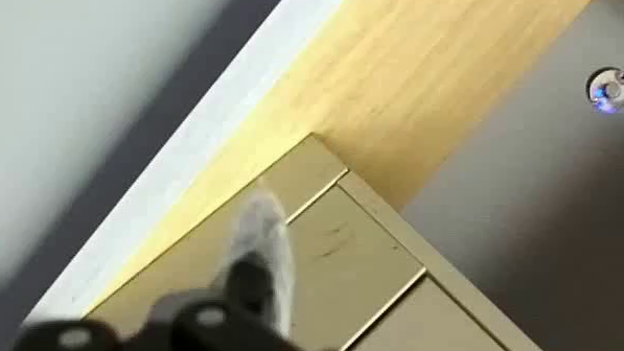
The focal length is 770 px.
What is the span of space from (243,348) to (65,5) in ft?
1.67

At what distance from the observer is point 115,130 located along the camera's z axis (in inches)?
22.83

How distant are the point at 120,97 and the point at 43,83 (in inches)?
2.24

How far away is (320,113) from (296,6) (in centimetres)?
11.7

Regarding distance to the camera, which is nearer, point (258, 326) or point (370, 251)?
point (258, 326)

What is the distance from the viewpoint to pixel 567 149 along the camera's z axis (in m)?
1.36

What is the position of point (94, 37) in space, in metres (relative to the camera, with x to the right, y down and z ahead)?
(-0.160, -0.102, 0.570)

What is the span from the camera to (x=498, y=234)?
4.763 feet

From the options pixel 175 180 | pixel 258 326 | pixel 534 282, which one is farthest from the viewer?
pixel 534 282

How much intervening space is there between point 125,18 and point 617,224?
1.06 meters

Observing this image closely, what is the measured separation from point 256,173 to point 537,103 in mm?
885

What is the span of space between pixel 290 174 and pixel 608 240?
954mm

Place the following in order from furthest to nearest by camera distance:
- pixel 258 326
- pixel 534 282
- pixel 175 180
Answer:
pixel 534 282 > pixel 175 180 > pixel 258 326

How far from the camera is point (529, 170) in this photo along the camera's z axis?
139.3 cm

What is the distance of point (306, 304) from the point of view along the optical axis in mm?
520

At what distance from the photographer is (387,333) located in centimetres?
51.3

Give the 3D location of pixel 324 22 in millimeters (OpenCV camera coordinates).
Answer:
(9, -103, 517)

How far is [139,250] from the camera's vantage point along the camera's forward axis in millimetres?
505

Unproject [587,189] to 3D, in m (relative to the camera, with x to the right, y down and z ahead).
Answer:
(0.493, 0.025, 1.359)

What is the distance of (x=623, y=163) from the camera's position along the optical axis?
51.87 inches

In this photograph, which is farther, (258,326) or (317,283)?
(317,283)

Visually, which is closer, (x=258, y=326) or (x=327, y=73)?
(x=258, y=326)

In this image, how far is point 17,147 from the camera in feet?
1.91
